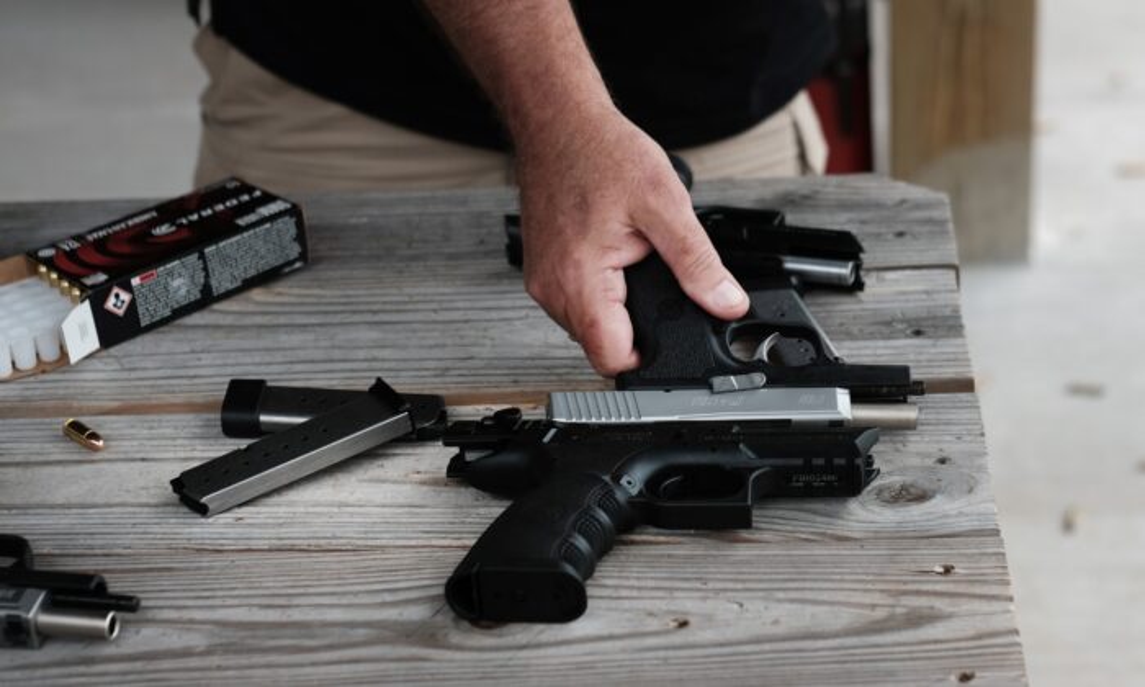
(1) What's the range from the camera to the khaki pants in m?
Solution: ~1.55 m
